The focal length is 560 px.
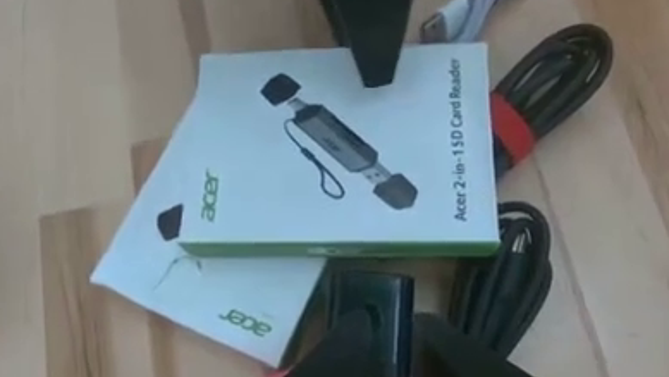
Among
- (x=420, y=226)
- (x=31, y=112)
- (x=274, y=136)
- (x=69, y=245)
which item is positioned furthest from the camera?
(x=31, y=112)

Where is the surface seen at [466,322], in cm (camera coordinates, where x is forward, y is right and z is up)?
(20.3, 4.9, -4.9)

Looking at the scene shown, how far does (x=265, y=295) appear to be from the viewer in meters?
0.215

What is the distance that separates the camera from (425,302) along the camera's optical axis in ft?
0.742

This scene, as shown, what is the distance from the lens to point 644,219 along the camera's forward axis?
23.6 cm

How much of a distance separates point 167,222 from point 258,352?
0.211 ft

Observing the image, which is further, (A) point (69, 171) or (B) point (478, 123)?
(A) point (69, 171)

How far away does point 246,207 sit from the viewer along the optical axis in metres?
0.209

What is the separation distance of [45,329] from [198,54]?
0.468ft

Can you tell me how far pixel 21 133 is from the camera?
265mm

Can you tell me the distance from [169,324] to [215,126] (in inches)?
3.27

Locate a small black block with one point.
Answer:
(363, 305)

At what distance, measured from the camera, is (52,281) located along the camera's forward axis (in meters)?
0.237

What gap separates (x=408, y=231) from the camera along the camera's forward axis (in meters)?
0.199

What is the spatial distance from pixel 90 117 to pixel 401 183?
154 mm

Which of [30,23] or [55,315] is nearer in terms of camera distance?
[55,315]

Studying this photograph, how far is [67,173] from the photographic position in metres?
0.256

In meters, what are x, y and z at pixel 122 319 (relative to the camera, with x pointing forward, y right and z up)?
(0.229, -0.088, -0.054)
